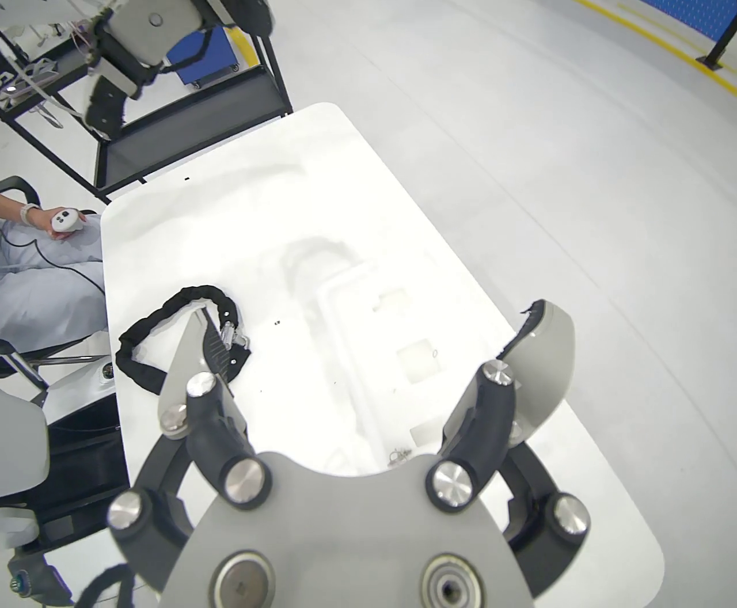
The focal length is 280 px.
How much extra depth does the spot at [571, 474] have over the spot at [149, 570]?
25.8 cm

How much extra depth does the spot at [111, 376] have over the spot at [249, 369]?
27.4 cm

How much extra depth does the spot at [97, 245] have over the spot at [179, 294]?
22.4 cm

depth from camera for the spot at [272, 216]
52.4 cm

Measure how far the spot at [97, 245] and the spot at [179, 294] are from each other.
44.8 cm

